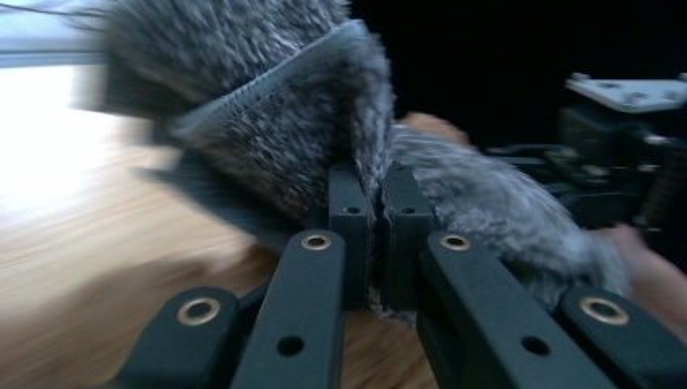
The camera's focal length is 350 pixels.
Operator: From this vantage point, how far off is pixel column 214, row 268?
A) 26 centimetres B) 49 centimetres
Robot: A
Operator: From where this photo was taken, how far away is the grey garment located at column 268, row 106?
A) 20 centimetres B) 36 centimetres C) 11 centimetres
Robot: C
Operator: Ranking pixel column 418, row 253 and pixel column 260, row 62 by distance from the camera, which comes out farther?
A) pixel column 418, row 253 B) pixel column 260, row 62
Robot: B
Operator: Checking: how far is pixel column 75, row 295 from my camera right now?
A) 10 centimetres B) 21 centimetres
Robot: B
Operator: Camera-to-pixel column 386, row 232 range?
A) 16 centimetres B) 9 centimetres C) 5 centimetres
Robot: B
